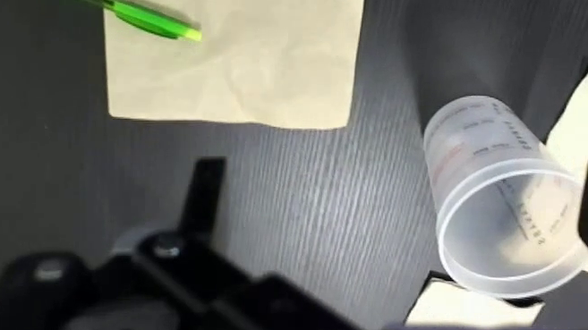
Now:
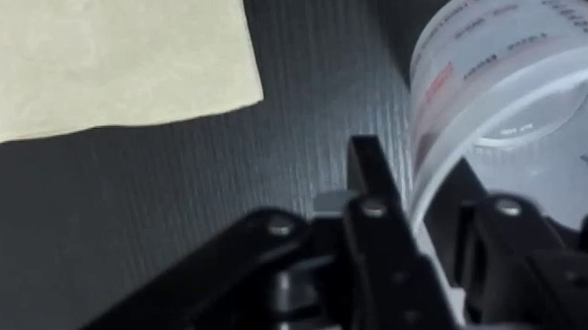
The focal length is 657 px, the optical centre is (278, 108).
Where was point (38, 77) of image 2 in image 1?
[231, 92]
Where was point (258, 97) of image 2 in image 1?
[344, 125]
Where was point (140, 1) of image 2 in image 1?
[302, 67]
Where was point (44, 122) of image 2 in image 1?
[224, 115]
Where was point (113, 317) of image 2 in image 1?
on the gripper
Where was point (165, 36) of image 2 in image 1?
[308, 86]
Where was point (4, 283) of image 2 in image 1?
[161, 196]
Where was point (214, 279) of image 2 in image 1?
on the gripper
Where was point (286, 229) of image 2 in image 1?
on the gripper
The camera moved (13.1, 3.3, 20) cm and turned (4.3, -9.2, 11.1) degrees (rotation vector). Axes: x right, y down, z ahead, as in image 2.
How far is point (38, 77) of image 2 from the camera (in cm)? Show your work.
Match in image 1: (231, 92)
Lens distortion: small
Without the rotation = (231, 92) rotated by (-4.3, 9.2, -11.1) degrees = (339, 140)
Disparity in x = 339 - 38 = 301 px
Pixels from centre = 339 - 278 = 61 px
Depth = (focal length · move right - pixels from centre · move ahead) / disparity = (657 · 13.1 - 61 · 20) / 301 = (8606.7 - 1220) / 301 = 7386.7 / 301 = 24.5 cm
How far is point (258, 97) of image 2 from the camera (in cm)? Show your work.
Match in image 1: (344, 125)
Lens distortion: small
Without the rotation = (344, 125) rotated by (-4.3, 9.2, -11.1) degrees = (460, 152)
Disparity in x = 460 - 258 = 202 px
Pixels from centre = 460 - 278 = 182 px
Depth = (focal length · move right - pixels from centre · move ahead) / disparity = (657 · 13.1 - 182 · 20) / 202 = (8606.7 - 3640) / 202 = 4966.7 / 202 = 24.6 cm
